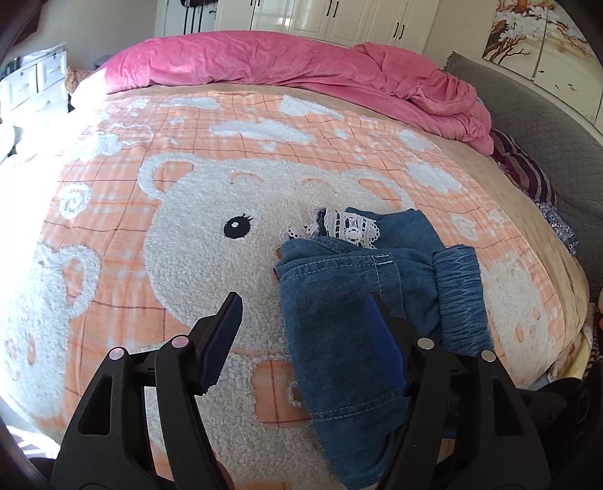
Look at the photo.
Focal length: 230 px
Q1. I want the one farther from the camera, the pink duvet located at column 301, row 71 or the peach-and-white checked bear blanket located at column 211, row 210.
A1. That would be the pink duvet.

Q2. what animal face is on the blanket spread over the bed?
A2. it has a white bear face on it.

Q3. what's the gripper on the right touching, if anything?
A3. the folded blue denim garment

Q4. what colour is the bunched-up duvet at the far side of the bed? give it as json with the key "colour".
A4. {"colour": "pink"}

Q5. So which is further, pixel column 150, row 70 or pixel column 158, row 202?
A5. The farther one is pixel column 150, row 70.

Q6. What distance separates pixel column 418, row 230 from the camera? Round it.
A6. It's about 23 cm away.

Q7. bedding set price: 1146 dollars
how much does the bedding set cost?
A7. the bedding set costs 1146 dollars.

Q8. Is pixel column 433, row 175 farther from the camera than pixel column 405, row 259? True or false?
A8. true

